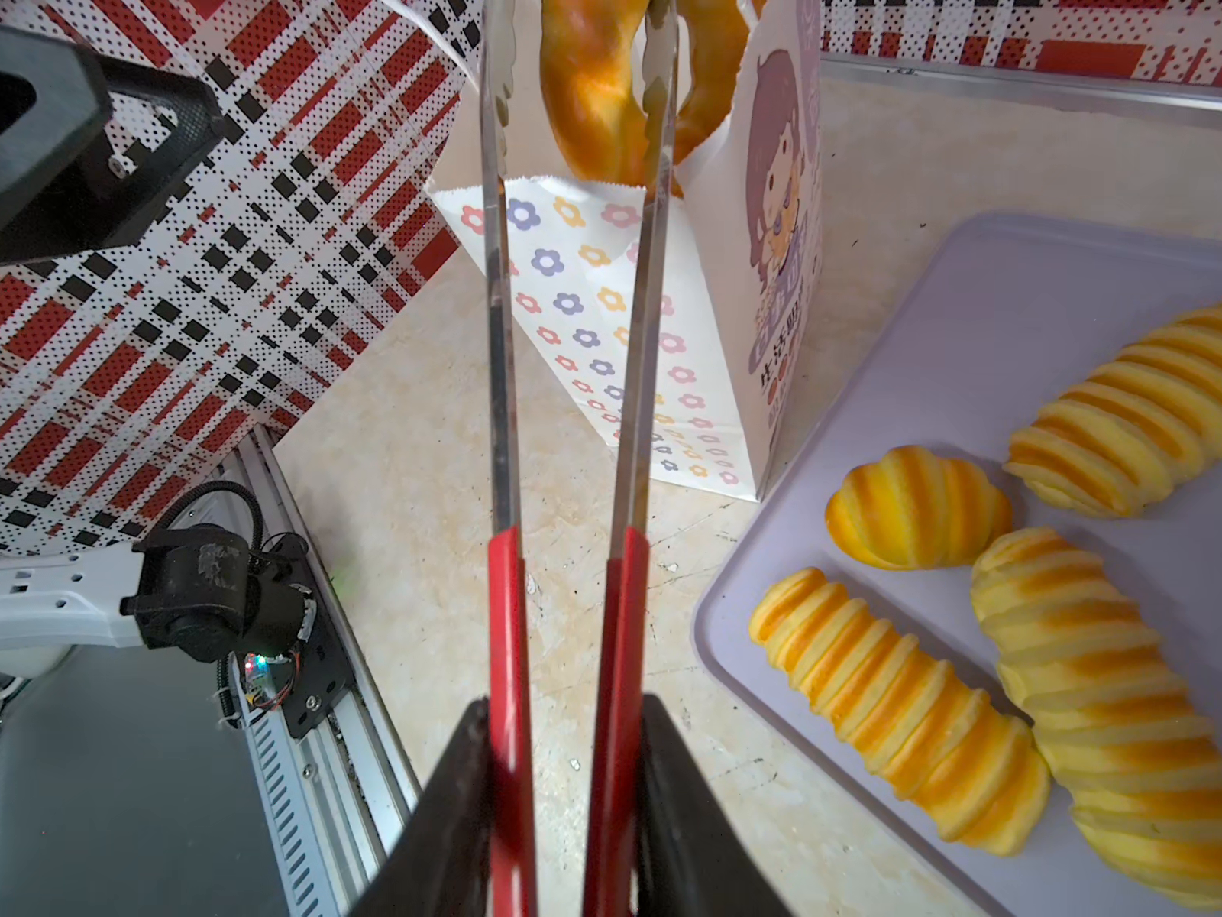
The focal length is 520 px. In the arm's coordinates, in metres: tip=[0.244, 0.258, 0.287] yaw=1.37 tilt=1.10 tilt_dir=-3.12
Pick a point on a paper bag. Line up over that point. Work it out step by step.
Paper bag: at (745, 218)
Where the gripper would land: (557, 741)
Offset right in the picture ~ 0.062 m
Offset up in the picture ~ 0.176 m
Picture right, in the arm's axes = (cos(yaw), sin(yaw)) = (cos(1.37), sin(1.37)) = (0.199, 0.980)
Picture up, in the arm's axes = (-sin(yaw), cos(yaw)) = (-0.980, 0.199)
Move = offset right * picture right + offset up * picture up = 0.062 * (0.199, 0.980) + 0.176 * (-0.980, 0.199) = (-0.160, 0.096) m
New position = tip + move = (0.244, 0.258) + (-0.160, 0.096) = (0.084, 0.354) m
Length of the move = sqrt((-0.160)**2 + 0.096**2) = 0.187 m
Already lined up (within 0.02 m)? 0.187 >= 0.02, so no
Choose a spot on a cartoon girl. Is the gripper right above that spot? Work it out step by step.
Cartoon girl: at (775, 141)
Where the gripper would land: (557, 741)
Offset right in the picture ~ 0.081 m
Offset up in the picture ~ 0.207 m
Picture right, in the arm's axes = (cos(yaw), sin(yaw)) = (cos(1.37), sin(1.37)) = (0.199, 0.980)
Picture up, in the arm's axes = (-sin(yaw), cos(yaw)) = (-0.980, 0.199)
Move = offset right * picture right + offset up * picture up = 0.081 * (0.199, 0.980) + 0.207 * (-0.980, 0.199) = (-0.187, 0.121) m
New position = tip + move = (0.244, 0.258) + (-0.187, 0.121) = (0.057, 0.379) m
Length of the move = sqrt((-0.187)**2 + 0.121**2) = 0.223 m
Lined up (within 0.02 m)? 0.223 >= 0.02, so no
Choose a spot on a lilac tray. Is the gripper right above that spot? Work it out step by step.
Lilac tray: at (1035, 294)
Where the gripper would land: (557, 741)
Offset right in the picture ~ 0.246 m
Offset up in the picture ~ 0.261 m
Picture right, in the arm's axes = (cos(yaw), sin(yaw)) = (cos(1.37), sin(1.37)) = (0.199, 0.980)
Picture up, in the arm's axes = (-sin(yaw), cos(yaw)) = (-0.980, 0.199)
Move = offset right * picture right + offset up * picture up = 0.246 * (0.199, 0.980) + 0.261 * (-0.980, 0.199) = (-0.207, 0.293) m
New position = tip + move = (0.244, 0.258) + (-0.207, 0.293) = (0.037, 0.551) m
Length of the move = sqrt((-0.207)**2 + 0.293**2) = 0.359 m
Lined up (within 0.02 m)? 0.359 >= 0.02, so no
